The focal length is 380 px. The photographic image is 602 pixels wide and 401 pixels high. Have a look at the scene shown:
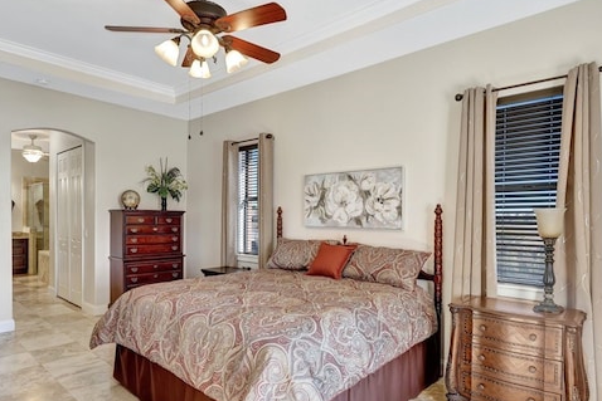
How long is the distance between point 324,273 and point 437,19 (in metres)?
2.27

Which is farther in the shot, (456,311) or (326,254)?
(326,254)

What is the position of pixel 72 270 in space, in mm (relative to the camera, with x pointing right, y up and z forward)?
(-3484, -1076, 5526)

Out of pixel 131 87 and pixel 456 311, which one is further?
pixel 131 87

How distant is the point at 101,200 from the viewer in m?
5.01

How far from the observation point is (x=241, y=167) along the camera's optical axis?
5169mm

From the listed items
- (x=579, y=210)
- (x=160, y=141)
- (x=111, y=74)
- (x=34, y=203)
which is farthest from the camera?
(x=34, y=203)

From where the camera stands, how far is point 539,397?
239cm

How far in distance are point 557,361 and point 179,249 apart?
174 inches

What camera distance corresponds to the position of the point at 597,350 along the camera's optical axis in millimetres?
2557

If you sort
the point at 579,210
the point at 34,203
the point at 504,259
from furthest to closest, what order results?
the point at 34,203 → the point at 504,259 → the point at 579,210

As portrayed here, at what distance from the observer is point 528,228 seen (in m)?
3.08

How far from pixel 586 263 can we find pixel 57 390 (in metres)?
3.90

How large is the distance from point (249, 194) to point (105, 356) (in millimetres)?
2537

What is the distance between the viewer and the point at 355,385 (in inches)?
88.9

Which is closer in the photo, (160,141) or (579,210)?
(579,210)

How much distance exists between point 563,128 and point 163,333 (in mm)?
3026

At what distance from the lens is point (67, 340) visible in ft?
12.9

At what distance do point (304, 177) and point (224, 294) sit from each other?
2109 millimetres

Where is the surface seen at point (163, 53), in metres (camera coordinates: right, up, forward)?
(-0.97, 1.02, 2.65)

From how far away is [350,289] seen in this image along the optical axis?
292 centimetres

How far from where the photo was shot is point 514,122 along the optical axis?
126 inches

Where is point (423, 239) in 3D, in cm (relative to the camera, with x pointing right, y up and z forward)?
(110, -36, 353)
